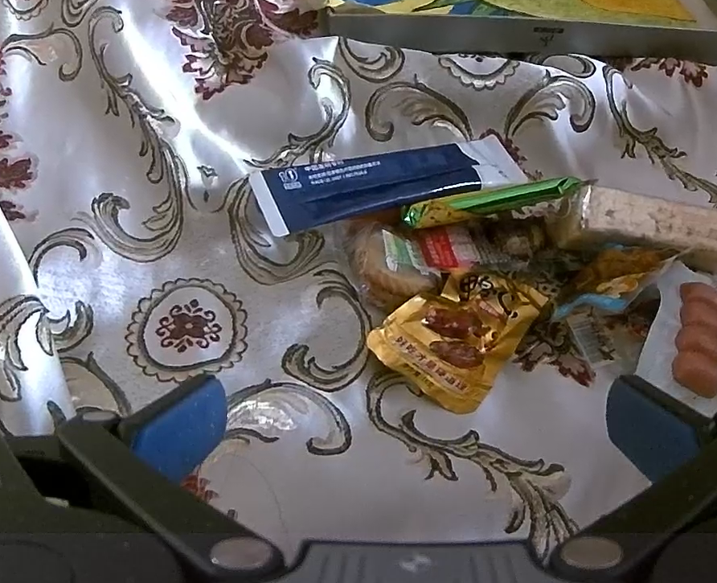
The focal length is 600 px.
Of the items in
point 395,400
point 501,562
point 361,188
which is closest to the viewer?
point 501,562

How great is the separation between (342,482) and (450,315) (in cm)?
11.0

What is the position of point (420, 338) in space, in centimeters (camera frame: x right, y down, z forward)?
(3.1, 2.4, 29.6)

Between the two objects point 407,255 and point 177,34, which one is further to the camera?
point 177,34

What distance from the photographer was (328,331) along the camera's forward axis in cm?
30.8

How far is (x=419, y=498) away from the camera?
22.5 cm

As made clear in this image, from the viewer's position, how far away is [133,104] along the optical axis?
13.62 inches

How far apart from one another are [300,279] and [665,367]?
0.200m

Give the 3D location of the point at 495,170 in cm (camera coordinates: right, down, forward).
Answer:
(8.8, -7.8, 37.1)

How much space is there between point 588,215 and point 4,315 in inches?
11.46

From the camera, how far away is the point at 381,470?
0.238 metres

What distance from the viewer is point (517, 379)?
28.5 centimetres

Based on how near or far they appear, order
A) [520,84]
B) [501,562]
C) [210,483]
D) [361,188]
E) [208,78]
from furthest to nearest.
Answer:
1. [208,78]
2. [520,84]
3. [361,188]
4. [210,483]
5. [501,562]

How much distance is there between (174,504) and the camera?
74mm

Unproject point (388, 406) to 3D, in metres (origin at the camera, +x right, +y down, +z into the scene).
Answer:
(0.014, 0.054, 0.277)

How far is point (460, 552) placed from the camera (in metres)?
0.062

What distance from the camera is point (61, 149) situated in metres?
0.343

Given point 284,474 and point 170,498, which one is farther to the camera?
point 284,474

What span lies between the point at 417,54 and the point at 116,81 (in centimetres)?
20.3

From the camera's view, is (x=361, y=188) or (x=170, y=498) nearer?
(x=170, y=498)

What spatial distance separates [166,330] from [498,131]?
0.253 meters

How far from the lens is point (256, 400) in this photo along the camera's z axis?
10.45 inches

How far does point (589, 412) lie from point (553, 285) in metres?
0.091
